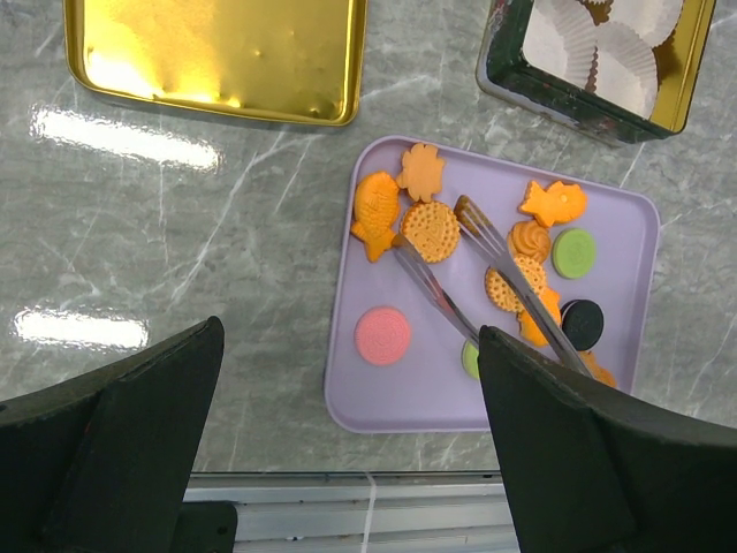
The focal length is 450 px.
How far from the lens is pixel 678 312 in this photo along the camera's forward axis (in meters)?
0.462

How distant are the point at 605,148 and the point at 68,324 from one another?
0.447m

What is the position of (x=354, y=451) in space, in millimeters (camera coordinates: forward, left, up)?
(351, 10, -134)

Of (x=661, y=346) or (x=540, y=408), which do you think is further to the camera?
(x=661, y=346)

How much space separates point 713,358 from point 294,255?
1.557ft

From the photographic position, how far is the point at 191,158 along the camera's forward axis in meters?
0.290

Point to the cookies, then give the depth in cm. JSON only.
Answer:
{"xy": [432, 232], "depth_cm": 33.9}

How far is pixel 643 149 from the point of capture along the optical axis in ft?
1.385

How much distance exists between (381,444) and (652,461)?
1.051ft

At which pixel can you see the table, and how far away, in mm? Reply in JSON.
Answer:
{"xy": [173, 254], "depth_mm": 292}

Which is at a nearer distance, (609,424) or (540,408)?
(609,424)

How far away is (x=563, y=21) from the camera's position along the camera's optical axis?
0.359m

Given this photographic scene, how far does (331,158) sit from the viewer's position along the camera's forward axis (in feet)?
1.054

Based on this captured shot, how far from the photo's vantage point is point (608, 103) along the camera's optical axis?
33.4 cm

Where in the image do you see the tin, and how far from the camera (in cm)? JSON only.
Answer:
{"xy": [554, 98], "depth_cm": 33.8}

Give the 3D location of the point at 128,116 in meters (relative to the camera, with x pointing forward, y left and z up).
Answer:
(0.275, 0.147, 0.100)

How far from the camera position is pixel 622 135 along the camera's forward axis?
0.362 meters

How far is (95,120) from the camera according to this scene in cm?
26.9

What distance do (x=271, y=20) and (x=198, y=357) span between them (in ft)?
0.838

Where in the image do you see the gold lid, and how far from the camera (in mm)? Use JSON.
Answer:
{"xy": [219, 51], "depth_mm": 286}

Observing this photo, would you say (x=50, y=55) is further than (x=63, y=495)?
Yes

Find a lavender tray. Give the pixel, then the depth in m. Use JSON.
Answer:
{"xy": [392, 406], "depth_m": 0.355}
